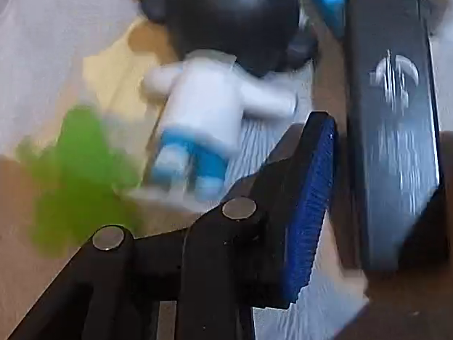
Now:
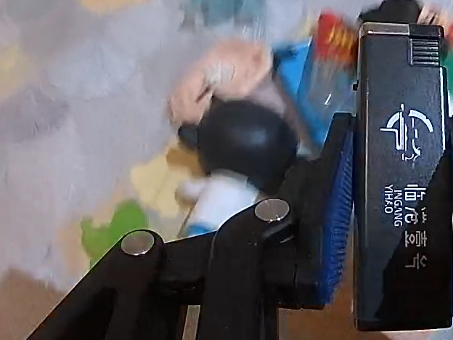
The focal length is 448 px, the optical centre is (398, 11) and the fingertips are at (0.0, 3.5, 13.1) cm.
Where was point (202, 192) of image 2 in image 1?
[175, 83]
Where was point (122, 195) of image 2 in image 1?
[74, 98]
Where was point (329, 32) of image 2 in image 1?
out of view
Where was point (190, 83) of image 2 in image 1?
out of view
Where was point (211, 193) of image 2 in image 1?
[188, 84]
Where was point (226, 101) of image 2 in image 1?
out of view
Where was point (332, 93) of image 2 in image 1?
out of view
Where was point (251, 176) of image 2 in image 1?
[240, 55]
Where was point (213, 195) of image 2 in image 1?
[190, 86]
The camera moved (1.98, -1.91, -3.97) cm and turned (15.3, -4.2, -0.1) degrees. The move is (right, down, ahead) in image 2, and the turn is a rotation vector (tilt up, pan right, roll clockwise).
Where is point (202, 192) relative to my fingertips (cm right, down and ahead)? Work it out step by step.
Match in image 1: (175, 83)
Lens distortion: too large to triangulate
Depth by eye ≈ 14.2 cm
Right of the camera ≈ -7.1 cm
Down from the camera ≈ 6.5 cm
From the fingertips = (right, down, depth) - fingertips = (-7.1, 6.5, 14.2) - (0.0, 3.5, 13.1) = (-7.1, 3.0, 1.1) cm
Between the fingers? no
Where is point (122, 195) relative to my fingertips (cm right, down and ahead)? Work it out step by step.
Match in image 1: (74, 98)
Lens distortion: too large to triangulate
Depth by eye ≈ 14.9 cm
Right of the camera ≈ -11.5 cm
Down from the camera ≈ 7.6 cm
From the fingertips = (right, down, depth) - fingertips = (-11.5, 7.6, 14.9) - (0.0, 3.5, 13.1) = (-11.5, 4.1, 1.8) cm
Between the fingers? no
